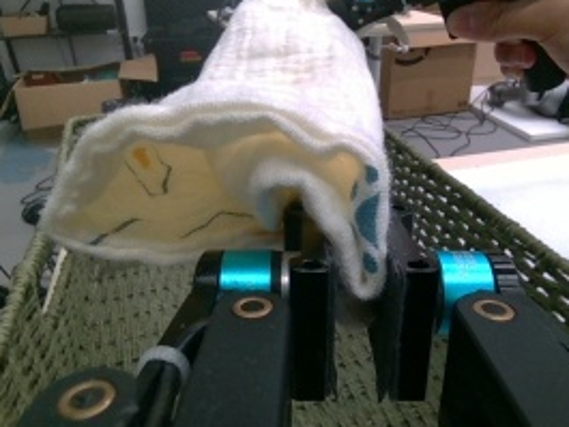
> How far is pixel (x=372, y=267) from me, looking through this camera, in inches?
Estimated at 3.6 in.
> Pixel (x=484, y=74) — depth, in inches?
Looks like 114.9 in.
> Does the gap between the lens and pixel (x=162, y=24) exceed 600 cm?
no
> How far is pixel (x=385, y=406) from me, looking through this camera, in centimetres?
The depth is 28.7 cm.
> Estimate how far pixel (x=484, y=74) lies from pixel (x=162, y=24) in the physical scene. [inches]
Approximately 80.3 in.
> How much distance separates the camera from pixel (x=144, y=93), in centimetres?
Depth: 265.2 cm.
